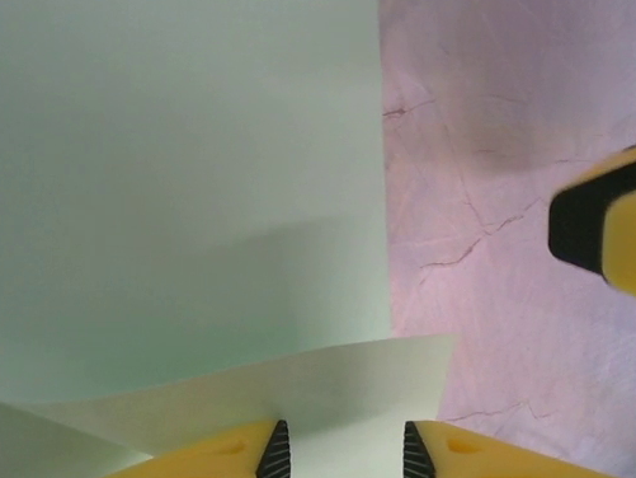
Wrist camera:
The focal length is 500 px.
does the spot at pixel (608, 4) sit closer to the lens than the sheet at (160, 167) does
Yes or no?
no

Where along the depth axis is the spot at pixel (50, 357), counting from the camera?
roughly 8.4 centimetres

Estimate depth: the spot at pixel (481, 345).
roughly 17.1 centimetres

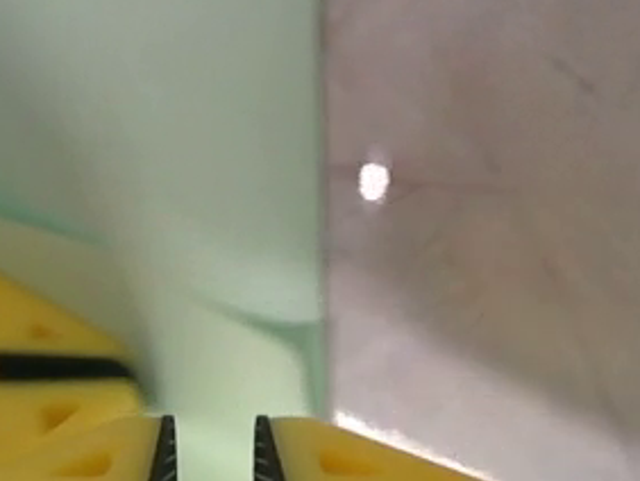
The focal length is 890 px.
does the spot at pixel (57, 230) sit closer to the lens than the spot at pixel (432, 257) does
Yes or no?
no

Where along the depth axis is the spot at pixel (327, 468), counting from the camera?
roughly 8.2 centimetres

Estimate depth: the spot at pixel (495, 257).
roughly 9.6 centimetres

